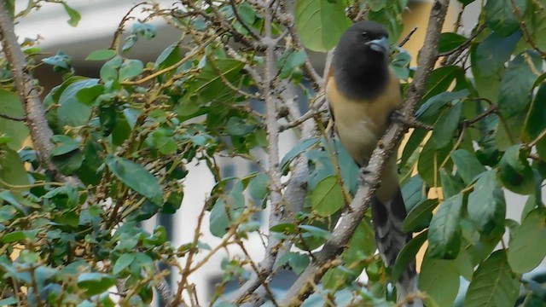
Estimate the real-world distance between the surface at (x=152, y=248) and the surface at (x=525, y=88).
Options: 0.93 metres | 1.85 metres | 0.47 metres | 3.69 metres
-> 0.47 metres
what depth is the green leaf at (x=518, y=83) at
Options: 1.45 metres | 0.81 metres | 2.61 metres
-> 1.45 metres
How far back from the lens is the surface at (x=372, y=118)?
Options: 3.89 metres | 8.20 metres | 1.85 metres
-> 1.85 metres
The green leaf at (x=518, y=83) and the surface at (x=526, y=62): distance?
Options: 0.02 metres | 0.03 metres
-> 0.03 metres
